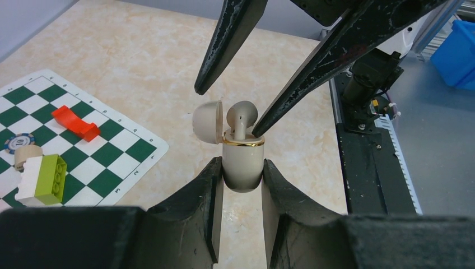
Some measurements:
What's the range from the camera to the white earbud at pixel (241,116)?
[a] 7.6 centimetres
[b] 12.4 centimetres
b
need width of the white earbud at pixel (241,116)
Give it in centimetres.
1.4 centimetres
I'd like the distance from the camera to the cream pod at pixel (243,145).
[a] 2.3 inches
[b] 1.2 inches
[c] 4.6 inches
c
